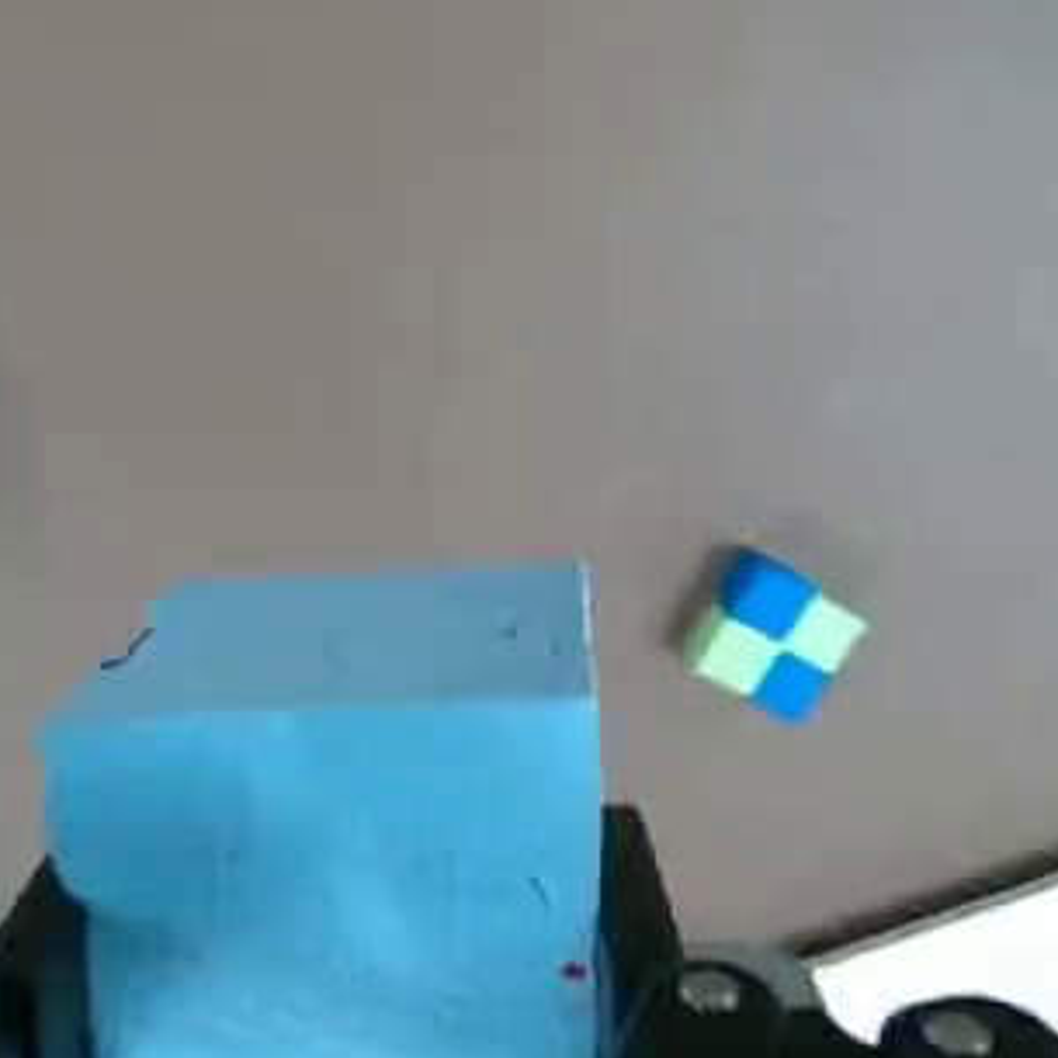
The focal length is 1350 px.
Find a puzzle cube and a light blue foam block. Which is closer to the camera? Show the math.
Puzzle cube: pixel (768, 640), depth: about 42.4 cm
Light blue foam block: pixel (331, 796), depth: about 12.5 cm
Depths: 12.5 < 42.4
Closer: light blue foam block
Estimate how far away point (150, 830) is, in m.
0.127
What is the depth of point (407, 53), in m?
0.394
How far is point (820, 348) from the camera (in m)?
0.420
